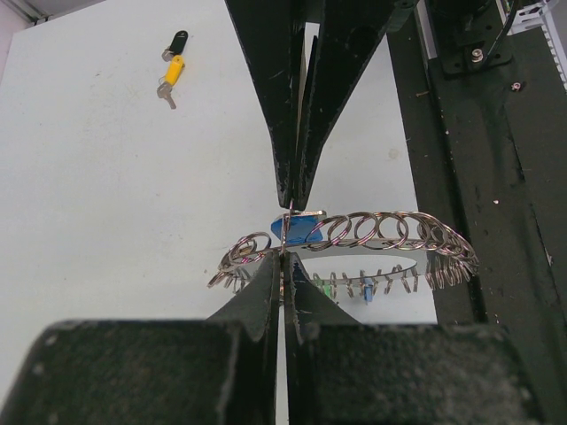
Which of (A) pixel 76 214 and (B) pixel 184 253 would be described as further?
(A) pixel 76 214

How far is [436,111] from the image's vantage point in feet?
1.300

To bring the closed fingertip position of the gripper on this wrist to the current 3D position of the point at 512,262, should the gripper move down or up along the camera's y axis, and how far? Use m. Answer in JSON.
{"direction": "down", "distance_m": 0.027}

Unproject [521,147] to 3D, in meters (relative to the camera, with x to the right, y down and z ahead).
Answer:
(0.239, -0.069, 0.350)

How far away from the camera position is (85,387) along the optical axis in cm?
3.1

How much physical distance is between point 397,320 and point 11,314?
52.1 centimetres

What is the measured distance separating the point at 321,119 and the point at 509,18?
34.8 centimetres

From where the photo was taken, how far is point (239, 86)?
48.5cm

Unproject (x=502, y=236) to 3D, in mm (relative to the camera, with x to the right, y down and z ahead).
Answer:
(209, 21, 331)

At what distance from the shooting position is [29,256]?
508 mm

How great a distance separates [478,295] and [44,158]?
25.50 inches

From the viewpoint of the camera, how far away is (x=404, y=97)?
16.21 inches

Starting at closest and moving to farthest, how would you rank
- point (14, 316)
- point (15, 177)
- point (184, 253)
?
point (184, 253)
point (14, 316)
point (15, 177)

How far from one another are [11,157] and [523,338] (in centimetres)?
76.4

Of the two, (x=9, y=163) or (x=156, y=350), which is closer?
(x=156, y=350)

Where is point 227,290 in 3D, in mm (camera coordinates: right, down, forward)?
(-69, 88, 401)

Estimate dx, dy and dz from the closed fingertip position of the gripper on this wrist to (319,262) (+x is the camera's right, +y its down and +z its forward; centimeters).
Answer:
(3.8, 3.4, 23.0)

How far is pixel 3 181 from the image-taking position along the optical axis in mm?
573

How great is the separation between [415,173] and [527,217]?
11.4cm

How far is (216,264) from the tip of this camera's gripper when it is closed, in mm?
281

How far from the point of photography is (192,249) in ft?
1.416

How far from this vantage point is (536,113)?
1.165 feet

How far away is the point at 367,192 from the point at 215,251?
192 mm

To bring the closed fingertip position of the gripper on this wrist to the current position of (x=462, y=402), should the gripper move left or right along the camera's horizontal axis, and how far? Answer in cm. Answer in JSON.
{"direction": "right", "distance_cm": 1.7}

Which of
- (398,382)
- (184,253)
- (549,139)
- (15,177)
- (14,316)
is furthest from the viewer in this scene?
(15,177)

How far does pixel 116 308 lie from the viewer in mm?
438

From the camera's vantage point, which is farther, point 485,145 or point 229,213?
point 229,213
